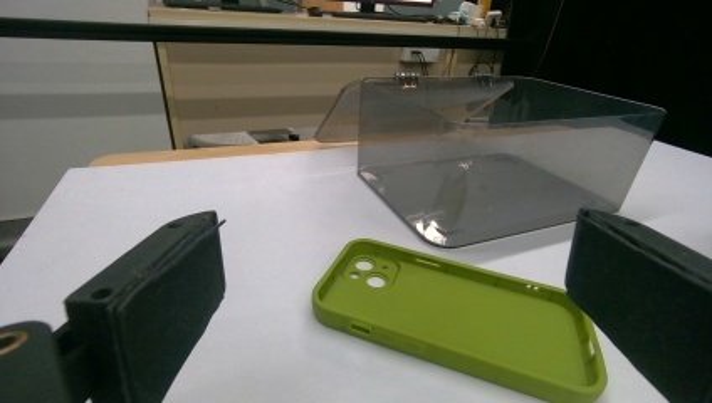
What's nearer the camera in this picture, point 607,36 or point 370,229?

point 370,229

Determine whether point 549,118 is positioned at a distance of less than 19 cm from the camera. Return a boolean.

false

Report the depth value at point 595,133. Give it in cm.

28.0 cm

